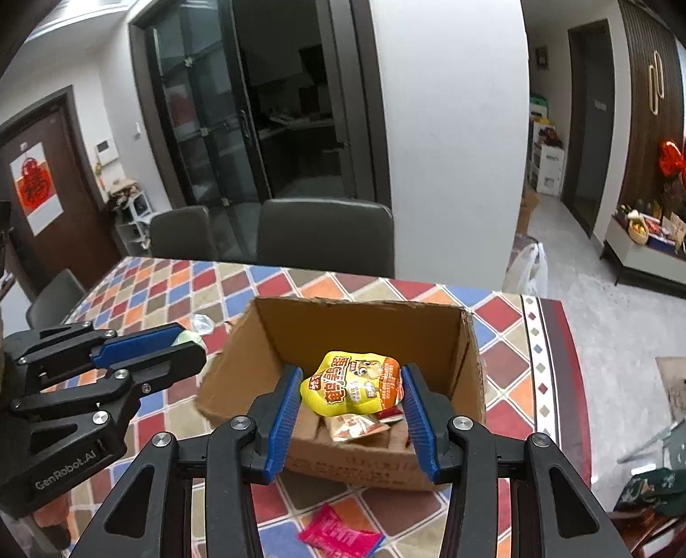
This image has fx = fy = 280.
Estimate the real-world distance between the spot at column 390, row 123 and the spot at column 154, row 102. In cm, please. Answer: It's about 158.3 centimetres.
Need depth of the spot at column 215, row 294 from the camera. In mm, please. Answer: Roughly 569 millimetres from the viewpoint.
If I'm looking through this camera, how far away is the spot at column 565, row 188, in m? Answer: It's about 2.213 metres away.
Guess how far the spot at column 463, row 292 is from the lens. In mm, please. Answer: 464 millimetres from the camera.
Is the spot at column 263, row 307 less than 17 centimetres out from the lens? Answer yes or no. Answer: No
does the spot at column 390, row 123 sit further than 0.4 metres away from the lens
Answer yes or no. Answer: Yes
